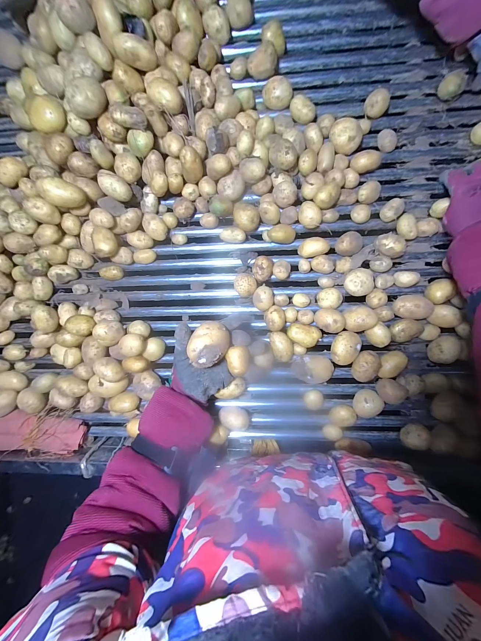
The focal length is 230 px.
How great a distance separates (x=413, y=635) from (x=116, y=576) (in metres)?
0.226

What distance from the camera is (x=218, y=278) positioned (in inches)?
18.34

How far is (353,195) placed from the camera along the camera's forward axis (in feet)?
1.368

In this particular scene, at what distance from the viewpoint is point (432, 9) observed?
34.1 cm

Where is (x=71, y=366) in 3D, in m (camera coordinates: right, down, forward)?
(-0.318, 0.086, 0.441)

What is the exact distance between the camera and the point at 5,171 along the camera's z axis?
36.7 centimetres

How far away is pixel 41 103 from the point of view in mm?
355

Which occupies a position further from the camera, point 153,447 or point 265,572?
point 153,447

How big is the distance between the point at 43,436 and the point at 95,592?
15.31 inches

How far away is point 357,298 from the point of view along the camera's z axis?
1.452ft

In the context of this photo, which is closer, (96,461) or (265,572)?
(265,572)

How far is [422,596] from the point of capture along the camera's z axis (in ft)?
0.384

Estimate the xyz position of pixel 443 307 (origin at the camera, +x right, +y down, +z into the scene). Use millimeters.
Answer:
(348, -22, 401)

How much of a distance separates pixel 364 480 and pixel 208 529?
13.9 cm

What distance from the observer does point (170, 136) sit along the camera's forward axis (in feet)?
1.262

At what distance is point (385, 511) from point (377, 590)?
0.180 feet

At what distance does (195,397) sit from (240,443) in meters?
0.168

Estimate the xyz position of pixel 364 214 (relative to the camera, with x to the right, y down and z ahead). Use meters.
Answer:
(0.220, -0.188, 0.414)

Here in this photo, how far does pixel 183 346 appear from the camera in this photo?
348mm

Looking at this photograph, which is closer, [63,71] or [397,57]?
[63,71]

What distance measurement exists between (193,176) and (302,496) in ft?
1.544

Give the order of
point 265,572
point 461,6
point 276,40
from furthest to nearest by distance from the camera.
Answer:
point 276,40, point 461,6, point 265,572

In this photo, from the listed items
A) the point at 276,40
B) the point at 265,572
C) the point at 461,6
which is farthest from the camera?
the point at 276,40
